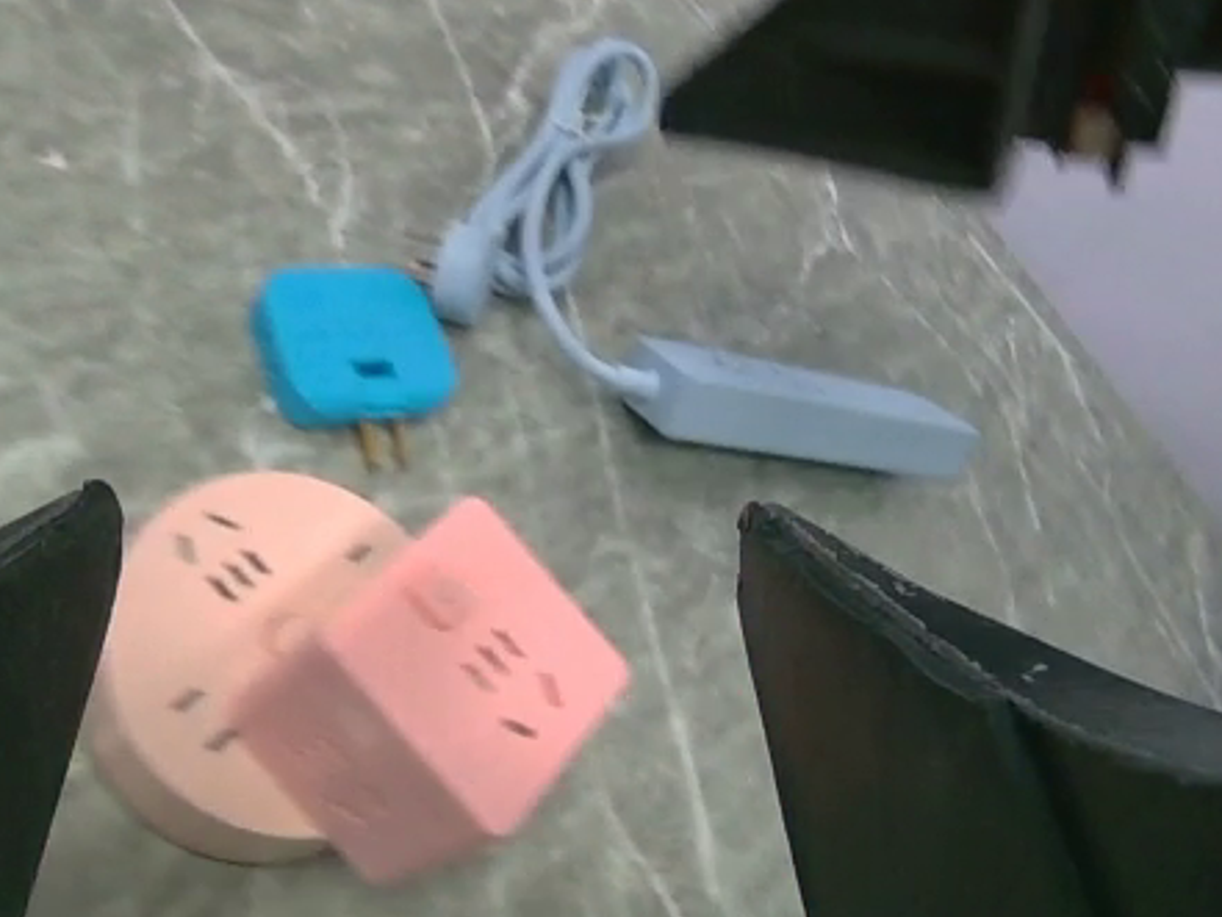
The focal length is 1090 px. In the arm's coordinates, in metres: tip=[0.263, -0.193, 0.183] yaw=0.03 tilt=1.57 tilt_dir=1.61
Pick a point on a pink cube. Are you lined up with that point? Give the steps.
Pink cube: pixel (430, 710)
Where the gripper would land if lowered vertically: (108, 847)
Offset right in the image ≈ 0.043 m
Offset up in the image ≈ 0.013 m
Image right, in the arm's axes = (cos(yaw), sin(yaw)) = (cos(0.03), sin(0.03)) = (1.000, 0.030)
Image up, in the arm's axes = (-sin(yaw), cos(yaw)) = (-0.030, 1.000)
Move = offset right * image right + offset up * image up = 0.043 * (1.000, 0.030) + 0.013 * (-0.030, 1.000) = (0.043, 0.014) m
Target = tip + move = (0.263, -0.193) + (0.043, 0.014) = (0.306, -0.179) m
Length of the move = sqrt(0.043^2 + 0.014^2) = 0.045 m
Lined up (within 0.02 m)? 0.045 >= 0.02, so no
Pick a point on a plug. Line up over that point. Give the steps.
Plug: pixel (727, 400)
Where the gripper would land if lowered vertically: (108, 847)
Offset right in the image ≈ 0.184 m
Offset up in the image ≈ 0.183 m
Image right, in the arm's axes = (cos(yaw), sin(yaw)) = (cos(0.03), sin(0.03)) = (1.000, 0.030)
Image up, in the arm's axes = (-sin(yaw), cos(yaw)) = (-0.030, 1.000)
Move = offset right * image right + offset up * image up = 0.184 * (1.000, 0.030) + 0.183 * (-0.030, 1.000) = (0.179, 0.189) m
Target = tip + move = (0.263, -0.193) + (0.179, 0.189) = (0.442, -0.004) m
Length of the move = sqrt(0.179^2 + 0.189^2) = 0.260 m
Lined up before the move (within 0.02 m)? 0.260 >= 0.02, so no
